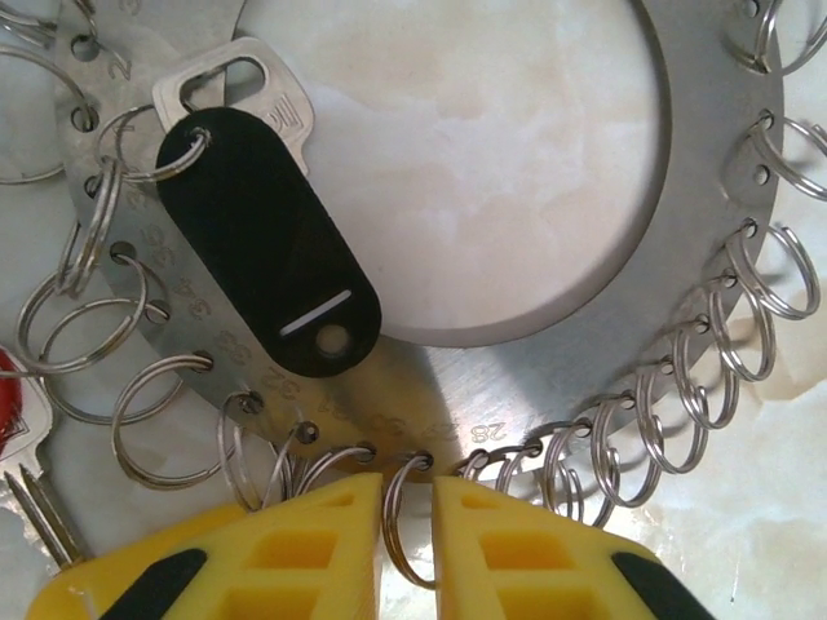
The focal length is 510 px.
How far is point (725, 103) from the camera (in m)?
0.107
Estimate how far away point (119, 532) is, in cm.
9.5
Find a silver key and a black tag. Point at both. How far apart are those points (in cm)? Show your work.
Silver key: at (27, 494), depth ≈ 9.1 cm
Black tag: at (246, 207), depth ≈ 8.3 cm
Gap in the image plane ≈ 6.6 cm
Depth gap = 9.1 - 8.3 = 0.8 cm
Total distance = √(gap in the image plane² + depth gap²) = √(6.6² + 0.8²) = 6.6 cm
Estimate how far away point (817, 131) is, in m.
0.112
